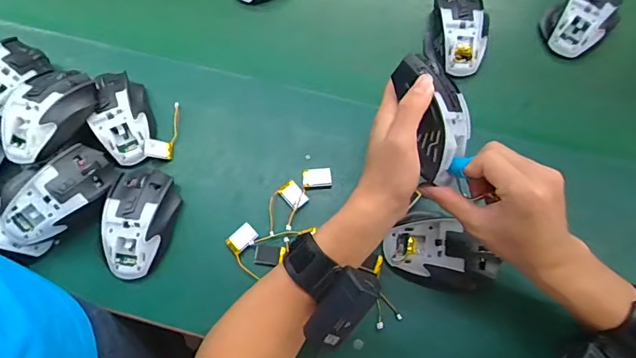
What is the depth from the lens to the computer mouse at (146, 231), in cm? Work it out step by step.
Edge pixels: (156, 169), (122, 280)
True size parallel to the image plane ≈ 12.4 cm
Apparent size = √((156 − 122)² + (280 − 169)²) = 116 px
Focal length ≈ 450 px
Depth = focal length × true size / apparent size = 450 × 12.4 / 116 = 48.1 cm
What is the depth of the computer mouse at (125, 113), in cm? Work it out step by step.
Edge pixels: (122, 71), (122, 166)
True size parallel to the image plane ≈ 11.0 cm
Apparent size = 166 − 71 = 95 px
Depth = focal length × true size / apparent size = 450 × 11.0 / 95 = 52.1 cm
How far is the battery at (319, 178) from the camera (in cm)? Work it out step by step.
Edge pixels: (301, 178), (332, 178)
True size parallel to the image plane ≈ 3.4 cm
Apparent size = 332 − 301 = 31 px
Depth = focal length × true size / apparent size = 450 × 3.4 / 31 = 49.4 cm
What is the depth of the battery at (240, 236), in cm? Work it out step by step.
Edge pixels: (231, 249), (254, 229)
True size parallel to the image plane ≈ 3.4 cm
Apparent size = √((254 − 231)² + (249 − 229)²) = 30 px
Depth = focal length × true size / apparent size = 450 × 3.4 / 30 = 51.0 cm
